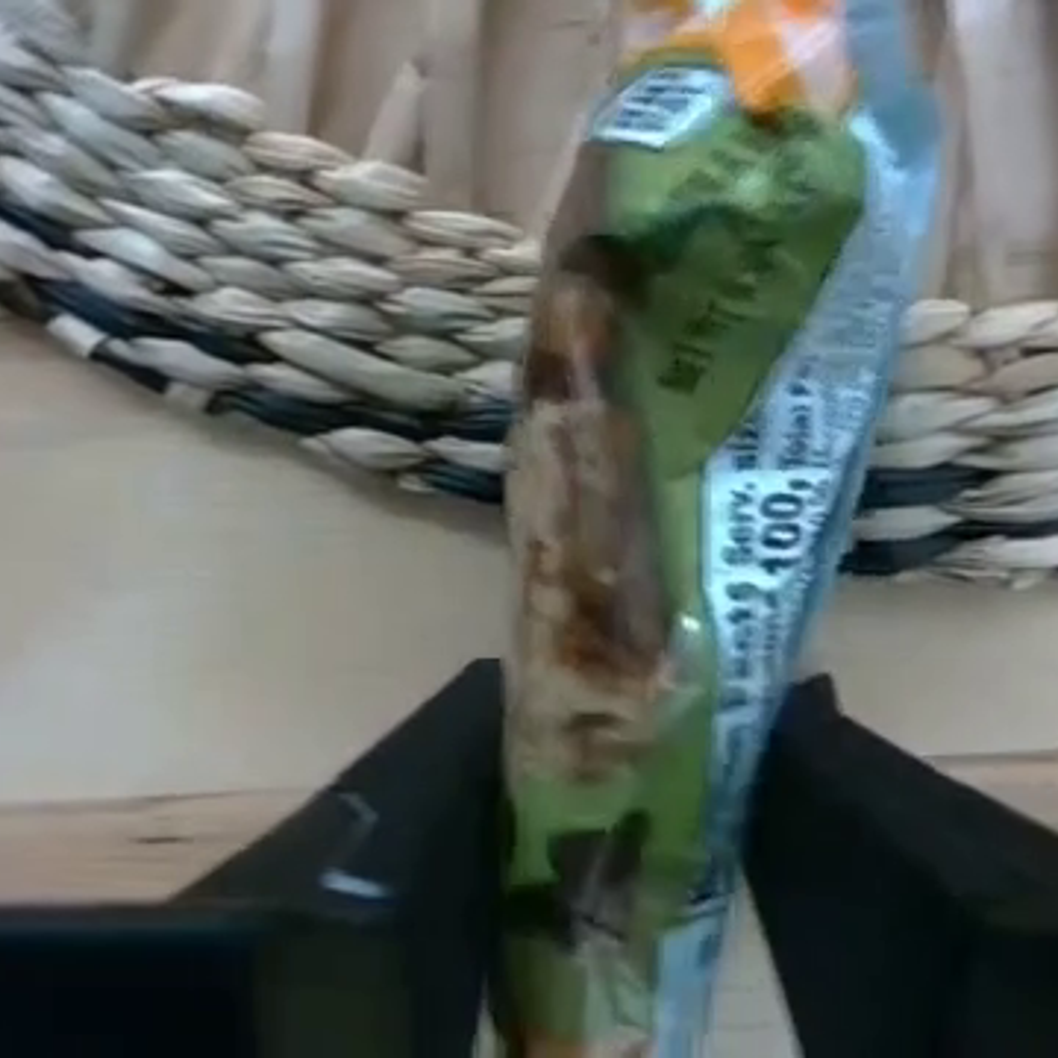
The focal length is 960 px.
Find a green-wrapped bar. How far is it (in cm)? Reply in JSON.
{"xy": [686, 442], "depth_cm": 6.6}
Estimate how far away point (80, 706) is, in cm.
11.2
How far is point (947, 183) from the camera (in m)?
0.088
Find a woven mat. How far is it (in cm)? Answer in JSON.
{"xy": [24, 251], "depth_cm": 9.5}
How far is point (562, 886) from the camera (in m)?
0.077
